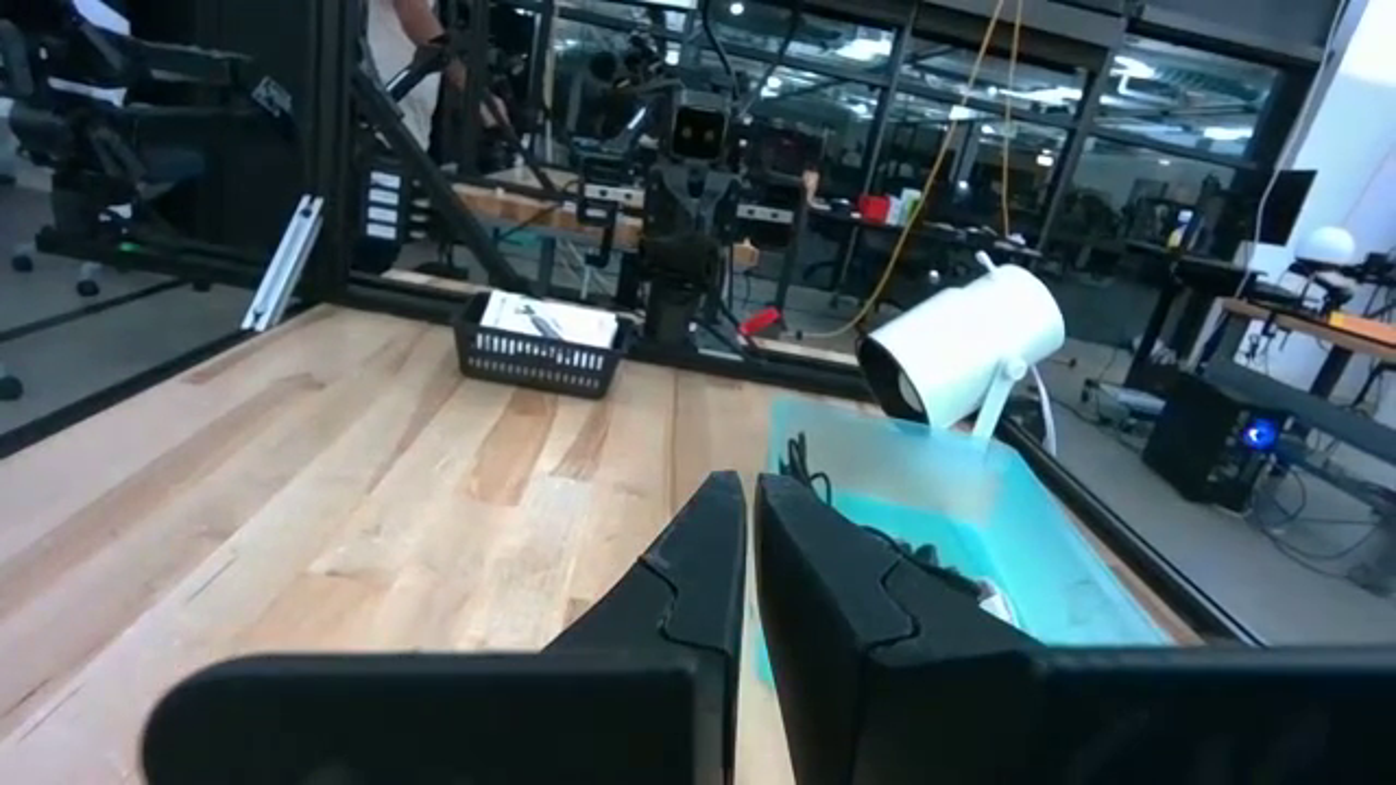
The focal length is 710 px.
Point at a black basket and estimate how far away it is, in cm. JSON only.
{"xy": [546, 363], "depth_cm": 61.5}
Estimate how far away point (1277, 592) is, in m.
2.396
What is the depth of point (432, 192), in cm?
71.4
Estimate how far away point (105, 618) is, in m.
0.300
